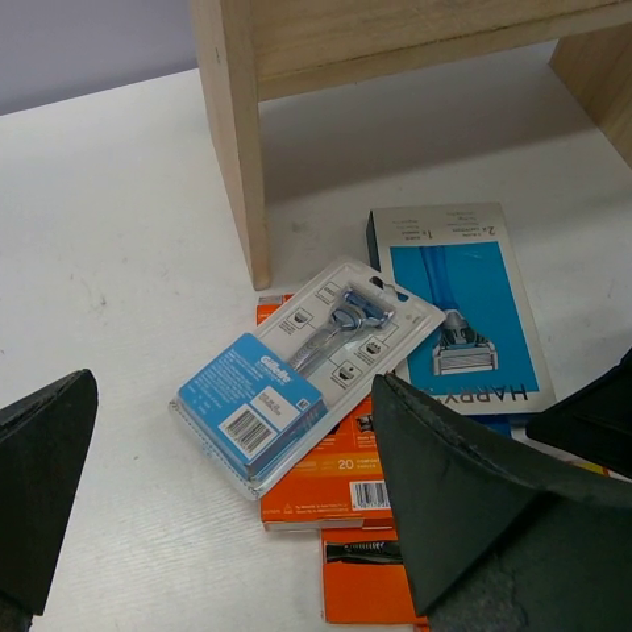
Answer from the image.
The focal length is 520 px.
is the orange pack located at x=332, y=490 right of the gripper?
A) No
B) Yes
=> B)
Along the horizontal axis, is the end effector right of the Gillette blister pack located at x=279, y=387?
A) Yes
B) No
=> B)
Compared to the orange pack located at x=332, y=490, which way vertically is the Gillette blister pack located at x=279, y=387 in the image, down or up?
A) down
B) up
=> B)
